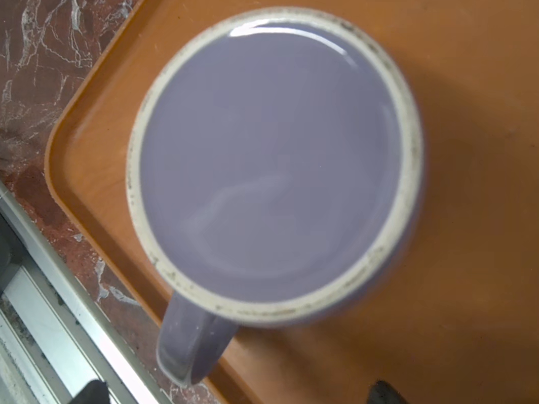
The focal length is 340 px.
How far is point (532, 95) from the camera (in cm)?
14.2
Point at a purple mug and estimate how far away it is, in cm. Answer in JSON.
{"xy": [277, 164], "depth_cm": 8.5}
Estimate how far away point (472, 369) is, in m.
0.135
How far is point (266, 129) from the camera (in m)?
0.087
